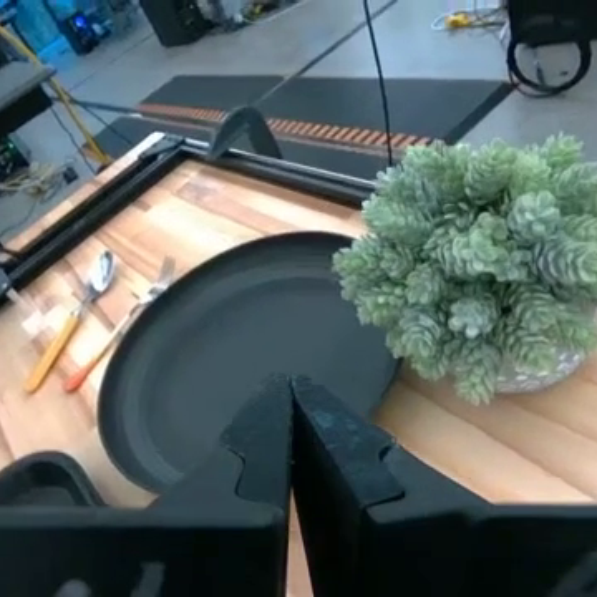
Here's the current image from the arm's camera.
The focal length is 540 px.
**Question:** How much left-right adjustment before the fingers are lined up with the fork at (77,378)?
1) 16.9 cm to the left 2) 16.9 cm to the right
**Answer:** 1

**Question:** how far ahead along the gripper direction is the fork at (77,378)
1) 36.3 cm 2) 112.1 cm 3) 63.8 cm
**Answer:** 1

